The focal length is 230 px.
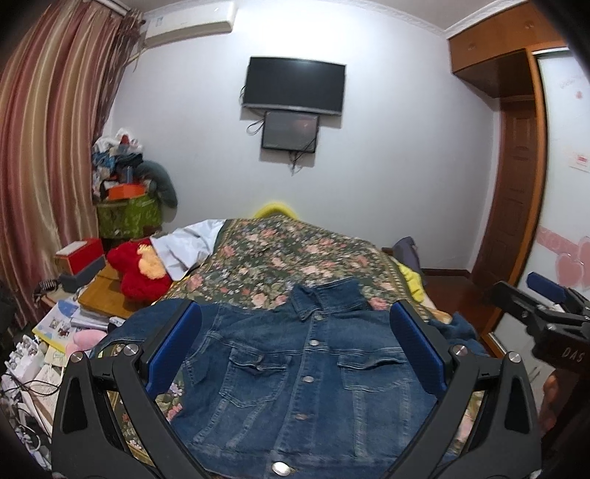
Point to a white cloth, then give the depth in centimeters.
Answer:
(191,247), 81.0 centimeters

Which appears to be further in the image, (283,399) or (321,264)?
(321,264)

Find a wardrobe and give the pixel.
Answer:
[516, 184]

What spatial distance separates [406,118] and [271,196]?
130.8cm

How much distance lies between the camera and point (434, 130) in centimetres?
154.8

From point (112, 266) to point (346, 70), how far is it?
1923 millimetres

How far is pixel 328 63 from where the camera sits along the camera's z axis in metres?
1.330

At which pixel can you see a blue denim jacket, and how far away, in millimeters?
(295, 383), 336 millimeters

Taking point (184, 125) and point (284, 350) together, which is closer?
point (284, 350)

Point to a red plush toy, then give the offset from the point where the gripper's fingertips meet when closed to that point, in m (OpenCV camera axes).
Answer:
(142, 271), offset (-0.476, 0.069, 0.452)

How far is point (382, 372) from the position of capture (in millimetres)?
331

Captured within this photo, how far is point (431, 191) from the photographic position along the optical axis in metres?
1.727

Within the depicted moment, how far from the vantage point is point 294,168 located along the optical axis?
167.4 centimetres

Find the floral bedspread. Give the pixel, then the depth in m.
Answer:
(295, 254), 0.909 m

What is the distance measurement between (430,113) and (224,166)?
1.815 m

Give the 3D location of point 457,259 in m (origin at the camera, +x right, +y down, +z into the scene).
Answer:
(1.733, 0.235, 1.972)

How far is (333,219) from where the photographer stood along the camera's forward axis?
181.4 centimetres

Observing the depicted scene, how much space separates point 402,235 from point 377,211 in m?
0.345

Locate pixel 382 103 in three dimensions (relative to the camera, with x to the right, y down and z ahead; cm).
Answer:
(70.2, -107.5, 148.9)

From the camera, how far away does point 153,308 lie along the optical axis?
0.451m

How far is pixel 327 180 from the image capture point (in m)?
1.707

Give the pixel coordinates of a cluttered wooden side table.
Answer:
(99,298)

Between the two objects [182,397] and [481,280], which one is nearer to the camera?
[182,397]
